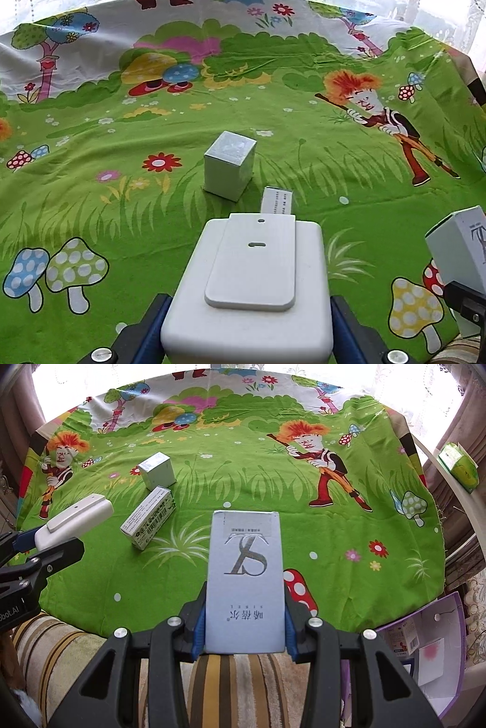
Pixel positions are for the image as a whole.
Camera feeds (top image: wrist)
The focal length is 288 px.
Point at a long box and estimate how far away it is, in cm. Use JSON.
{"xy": [277, 202], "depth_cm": 22.1}
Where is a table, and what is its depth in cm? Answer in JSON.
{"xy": [77, 190], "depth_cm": 25.1}
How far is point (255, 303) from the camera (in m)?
0.094
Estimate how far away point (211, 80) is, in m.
0.400
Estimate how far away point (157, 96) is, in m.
0.369
